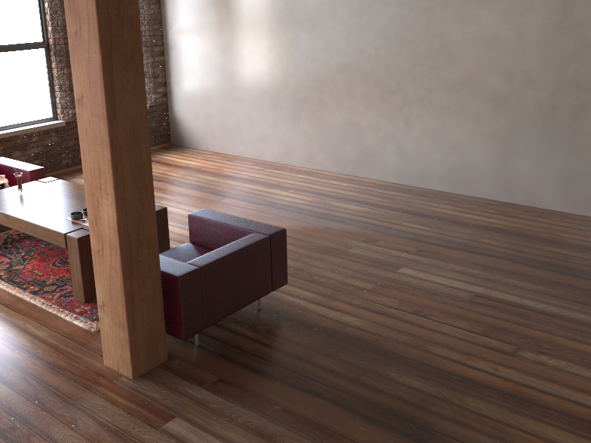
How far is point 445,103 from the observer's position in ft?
24.3

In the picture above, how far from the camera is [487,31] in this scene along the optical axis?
690cm

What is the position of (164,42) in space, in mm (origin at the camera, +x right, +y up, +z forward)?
(-1972, 2700, 9846)

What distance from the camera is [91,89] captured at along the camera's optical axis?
11.8 feet

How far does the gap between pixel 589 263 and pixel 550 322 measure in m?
1.22

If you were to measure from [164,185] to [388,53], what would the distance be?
313 centimetres

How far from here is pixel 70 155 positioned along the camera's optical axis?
8.95 metres

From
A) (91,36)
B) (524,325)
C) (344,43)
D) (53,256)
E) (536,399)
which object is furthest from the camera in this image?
(344,43)

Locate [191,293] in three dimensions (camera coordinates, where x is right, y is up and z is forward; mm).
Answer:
(-657, -454, 4234)

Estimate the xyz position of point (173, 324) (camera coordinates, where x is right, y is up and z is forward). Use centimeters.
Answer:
(-79, -66, 429)

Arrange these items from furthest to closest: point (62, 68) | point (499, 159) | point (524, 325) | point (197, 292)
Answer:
point (62, 68)
point (499, 159)
point (524, 325)
point (197, 292)

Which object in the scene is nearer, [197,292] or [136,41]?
[136,41]

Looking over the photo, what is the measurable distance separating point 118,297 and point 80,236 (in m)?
1.16

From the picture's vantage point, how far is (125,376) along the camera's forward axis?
13.7 feet

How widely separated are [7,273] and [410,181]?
15.0 feet

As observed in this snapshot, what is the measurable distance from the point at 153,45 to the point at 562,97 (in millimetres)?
5815

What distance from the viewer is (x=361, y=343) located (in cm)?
453

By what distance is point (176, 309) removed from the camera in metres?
4.23

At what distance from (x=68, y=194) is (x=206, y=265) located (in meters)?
2.32

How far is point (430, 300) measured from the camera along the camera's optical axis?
511 cm

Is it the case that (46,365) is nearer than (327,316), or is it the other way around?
(46,365)

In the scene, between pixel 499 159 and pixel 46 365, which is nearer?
pixel 46 365

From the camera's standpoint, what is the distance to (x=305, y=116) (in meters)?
8.63
